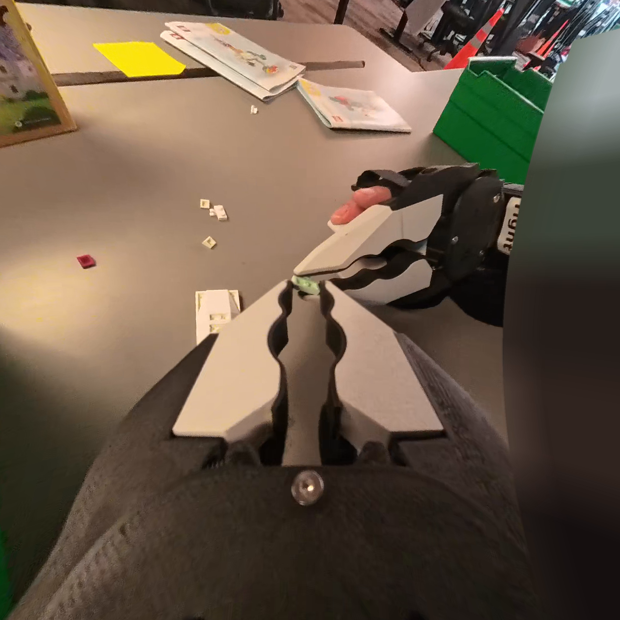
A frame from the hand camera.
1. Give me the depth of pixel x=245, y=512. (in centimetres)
Its depth is about 4.7 centimetres.
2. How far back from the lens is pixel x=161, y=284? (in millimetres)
203 millimetres from the camera.
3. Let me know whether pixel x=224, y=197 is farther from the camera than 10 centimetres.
Yes.
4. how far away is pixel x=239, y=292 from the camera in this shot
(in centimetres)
21.9 centimetres or so.
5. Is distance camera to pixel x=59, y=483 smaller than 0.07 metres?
No.
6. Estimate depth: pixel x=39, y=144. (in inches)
9.1 inches or so.
